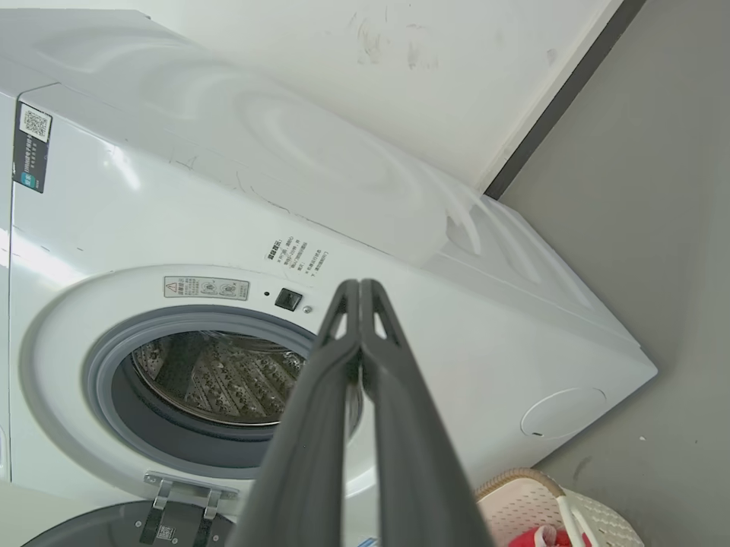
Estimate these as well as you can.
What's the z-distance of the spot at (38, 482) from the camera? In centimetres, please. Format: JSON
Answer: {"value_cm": 52.3}
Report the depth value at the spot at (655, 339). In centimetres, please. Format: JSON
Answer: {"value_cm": 51.4}
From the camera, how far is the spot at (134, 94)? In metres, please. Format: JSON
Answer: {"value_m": 0.338}
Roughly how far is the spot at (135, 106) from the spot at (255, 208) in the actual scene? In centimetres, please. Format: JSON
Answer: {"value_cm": 14.6}
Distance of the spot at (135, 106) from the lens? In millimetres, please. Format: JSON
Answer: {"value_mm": 319}
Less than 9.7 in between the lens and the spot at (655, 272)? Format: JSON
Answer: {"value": false}
